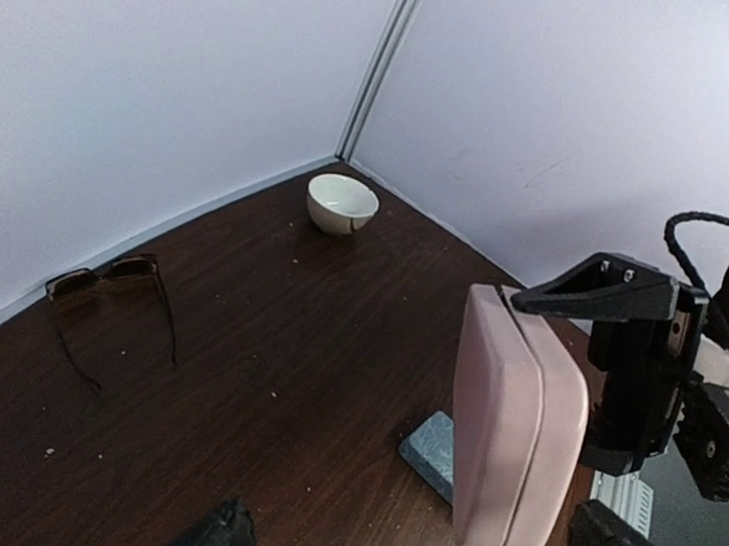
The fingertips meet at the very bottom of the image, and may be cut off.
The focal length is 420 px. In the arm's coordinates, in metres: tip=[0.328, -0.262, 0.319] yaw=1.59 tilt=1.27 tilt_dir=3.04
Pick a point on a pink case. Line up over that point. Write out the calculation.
Pink case: at (519, 416)
Spot straight below the gripper: below the picture
Error right in the picture ≈ 0.027 m
Error up in the picture ≈ 0.031 m
Picture right, in the arm's axes = (cos(yaw), sin(yaw)) = (cos(1.59), sin(1.59)) = (-0.019, 1.000)
Picture up, in the arm's axes = (-sin(yaw), cos(yaw)) = (-1.000, -0.019)
Move = error right × picture right + error up × picture up = 0.027 × (-0.019, 1.000) + 0.031 × (-1.000, -0.019) = (-0.032, 0.026) m
Target = tip + move = (0.328, -0.262) + (-0.032, 0.026) = (0.296, -0.236) m
Length of the move = √((-0.032)² + 0.026²) = 0.041 m
Lined up already (within 0.02 m)? 0.041 ≥ 0.02, so no
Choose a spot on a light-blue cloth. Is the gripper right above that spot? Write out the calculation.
Light-blue cloth: at (426, 448)
Spot straight below the gripper: below the picture
Error right in the picture ≈ 0.124 m
Error up in the picture ≈ 0.185 m
Picture right, in the arm's axes = (cos(yaw), sin(yaw)) = (cos(1.59), sin(1.59)) = (-0.019, 1.000)
Picture up, in the arm's axes = (-sin(yaw), cos(yaw)) = (-1.000, -0.019)
Move = error right × picture right + error up × picture up = 0.124 × (-0.019, 1.000) + 0.185 × (-1.000, -0.019) = (-0.187, 0.120) m
Target = tip + move = (0.328, -0.262) + (-0.187, 0.120) = (0.141, -0.142) m
Length of the move = √((-0.187)² + 0.120²) = 0.222 m
Lined up (within 0.02 m)? 0.222 ≥ 0.02, so no
